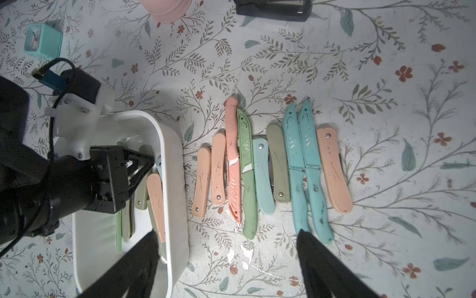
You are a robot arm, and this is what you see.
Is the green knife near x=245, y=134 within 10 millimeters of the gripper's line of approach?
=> No.
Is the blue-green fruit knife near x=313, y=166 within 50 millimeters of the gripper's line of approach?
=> No.
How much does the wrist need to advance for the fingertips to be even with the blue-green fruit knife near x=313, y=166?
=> ~0.118 meters.
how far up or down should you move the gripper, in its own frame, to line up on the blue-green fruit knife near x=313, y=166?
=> Down 0.028 meters.
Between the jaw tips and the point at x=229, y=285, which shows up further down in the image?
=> The point at x=229, y=285.
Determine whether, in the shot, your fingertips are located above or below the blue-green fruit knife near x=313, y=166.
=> Below.
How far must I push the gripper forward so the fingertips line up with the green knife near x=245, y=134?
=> ~0.160 meters.
